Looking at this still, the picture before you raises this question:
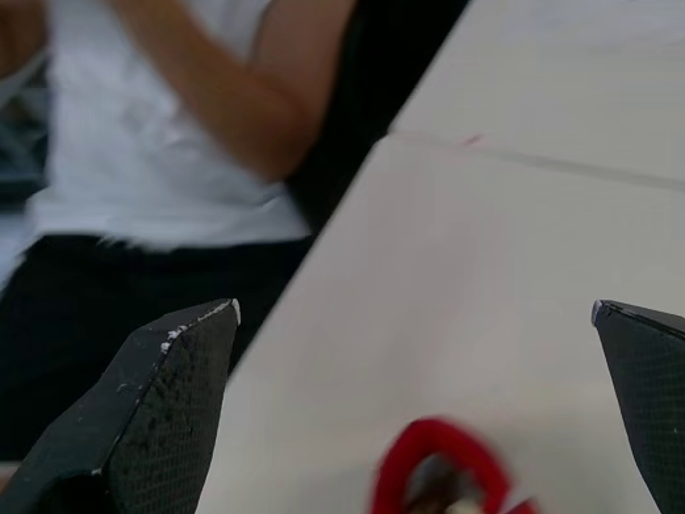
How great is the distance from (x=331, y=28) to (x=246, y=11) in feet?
0.322

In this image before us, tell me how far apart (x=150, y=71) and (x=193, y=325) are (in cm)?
53.5

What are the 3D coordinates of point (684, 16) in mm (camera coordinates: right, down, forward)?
(256, -181, 378)

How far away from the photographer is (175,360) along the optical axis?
0.073 meters

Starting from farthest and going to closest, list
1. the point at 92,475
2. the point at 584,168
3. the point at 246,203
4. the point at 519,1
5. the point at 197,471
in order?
the point at 246,203, the point at 519,1, the point at 584,168, the point at 197,471, the point at 92,475

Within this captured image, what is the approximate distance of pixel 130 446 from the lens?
6.1cm

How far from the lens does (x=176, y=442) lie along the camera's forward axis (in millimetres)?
72

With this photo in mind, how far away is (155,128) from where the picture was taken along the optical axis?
581 mm

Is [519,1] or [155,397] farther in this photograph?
[519,1]

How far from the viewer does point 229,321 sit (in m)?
0.097

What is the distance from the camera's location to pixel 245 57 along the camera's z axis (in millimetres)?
587

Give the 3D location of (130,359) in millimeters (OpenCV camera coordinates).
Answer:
(-29, 14, 72)

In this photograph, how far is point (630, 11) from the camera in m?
0.399

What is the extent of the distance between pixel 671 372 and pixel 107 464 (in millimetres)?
77

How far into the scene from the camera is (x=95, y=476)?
0.183 feet

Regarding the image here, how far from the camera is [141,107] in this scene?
57.5 cm

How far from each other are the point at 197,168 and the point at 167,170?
37mm

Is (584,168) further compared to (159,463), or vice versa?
(584,168)

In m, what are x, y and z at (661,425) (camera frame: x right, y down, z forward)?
(0.050, 0.026, 0.076)

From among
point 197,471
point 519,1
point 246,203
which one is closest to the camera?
point 197,471

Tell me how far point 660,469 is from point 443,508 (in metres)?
0.134

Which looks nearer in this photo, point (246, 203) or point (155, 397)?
point (155, 397)
